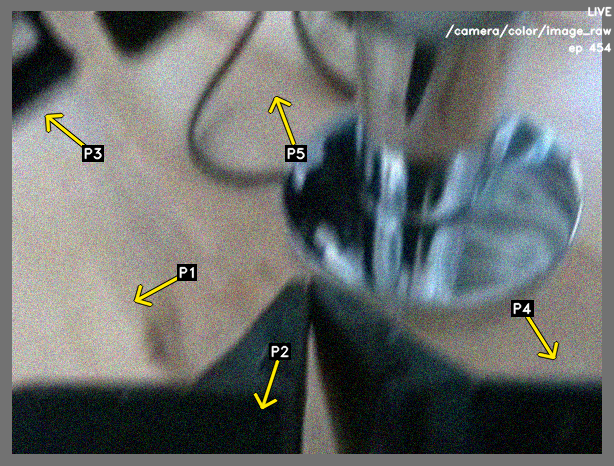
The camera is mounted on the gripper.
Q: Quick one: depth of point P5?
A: 21.7 cm
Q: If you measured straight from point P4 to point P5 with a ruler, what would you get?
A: 16.9 cm
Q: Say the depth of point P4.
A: 12.1 cm
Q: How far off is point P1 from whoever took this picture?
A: 14.9 cm
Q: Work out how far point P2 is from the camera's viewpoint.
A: 3.5 cm
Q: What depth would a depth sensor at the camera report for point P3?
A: 24.0 cm
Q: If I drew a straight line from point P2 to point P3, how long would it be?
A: 27.5 cm
